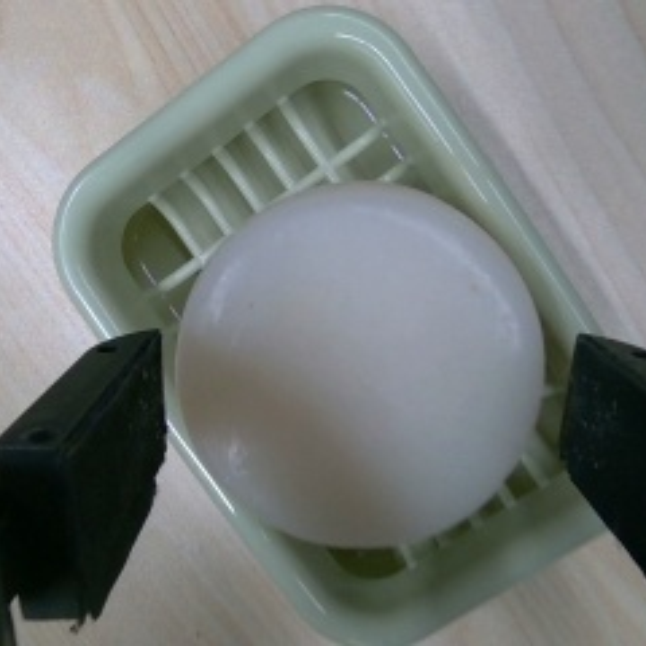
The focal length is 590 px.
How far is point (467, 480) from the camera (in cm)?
9.8
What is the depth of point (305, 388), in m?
0.098
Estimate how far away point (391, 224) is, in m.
0.095
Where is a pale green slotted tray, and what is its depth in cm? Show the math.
Pixel: (316, 111)
Edges: (187, 92), (518, 580)
Apparent size = sqrt((518 - 187)^2 + (580 - 92)^2) = 590 px
True size: about 12.0 cm
Depth = focal length * true size / apparent size = 590 * 12.0 / 590 = 12.0 cm
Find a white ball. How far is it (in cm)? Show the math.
Pixel: (359, 353)
Edges: (178, 364), (542, 364)
Apparent size = 542 - 178 = 364 px
True size: about 6.1 cm
Depth = focal length * true size / apparent size = 590 * 6.1 / 364 = 9.9 cm
